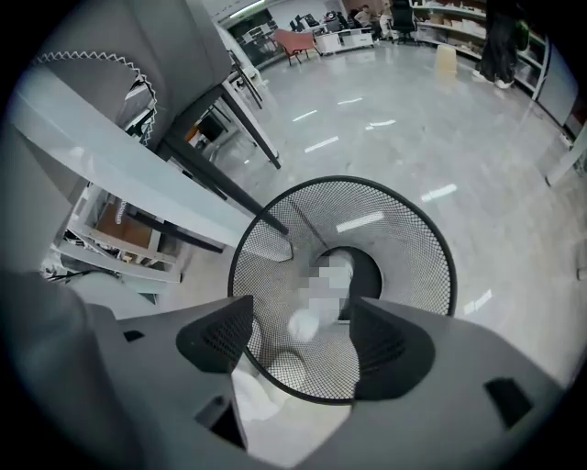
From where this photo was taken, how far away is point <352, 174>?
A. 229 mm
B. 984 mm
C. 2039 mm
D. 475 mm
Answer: D.
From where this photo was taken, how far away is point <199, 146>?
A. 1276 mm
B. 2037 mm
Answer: A.
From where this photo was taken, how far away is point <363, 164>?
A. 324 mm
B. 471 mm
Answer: B.
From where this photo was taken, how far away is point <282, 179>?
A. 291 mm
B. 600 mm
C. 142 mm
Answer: B.
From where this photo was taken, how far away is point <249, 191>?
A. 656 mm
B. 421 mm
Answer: A.
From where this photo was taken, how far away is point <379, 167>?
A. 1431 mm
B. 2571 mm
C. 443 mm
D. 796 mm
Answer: C.
